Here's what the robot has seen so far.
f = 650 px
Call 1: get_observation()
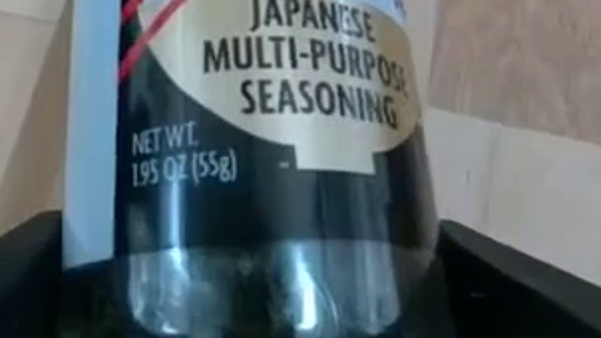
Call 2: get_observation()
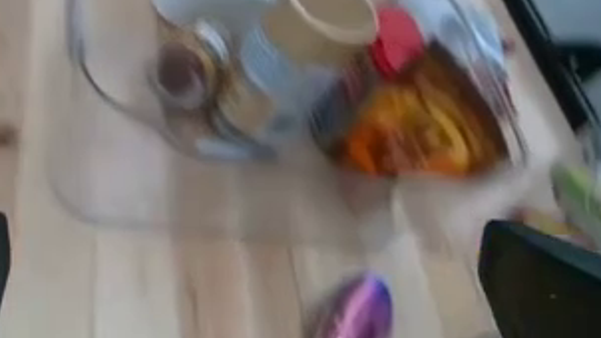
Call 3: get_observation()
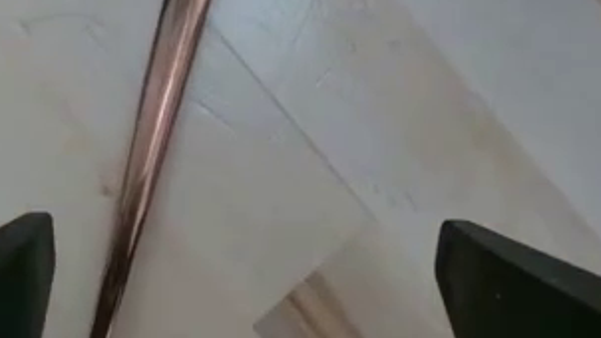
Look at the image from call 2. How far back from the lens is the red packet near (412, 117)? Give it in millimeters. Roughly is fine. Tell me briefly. Roughly 400 millimetres.
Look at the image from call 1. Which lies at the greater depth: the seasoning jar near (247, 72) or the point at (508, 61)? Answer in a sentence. It would be the point at (508, 61).
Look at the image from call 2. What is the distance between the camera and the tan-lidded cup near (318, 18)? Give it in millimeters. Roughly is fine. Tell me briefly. About 355 millimetres from the camera.
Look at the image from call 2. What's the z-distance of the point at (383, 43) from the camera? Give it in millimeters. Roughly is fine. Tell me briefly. Somewhere near 416 millimetres.
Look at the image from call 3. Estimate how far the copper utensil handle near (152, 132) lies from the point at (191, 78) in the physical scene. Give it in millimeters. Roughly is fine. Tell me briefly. 18 millimetres
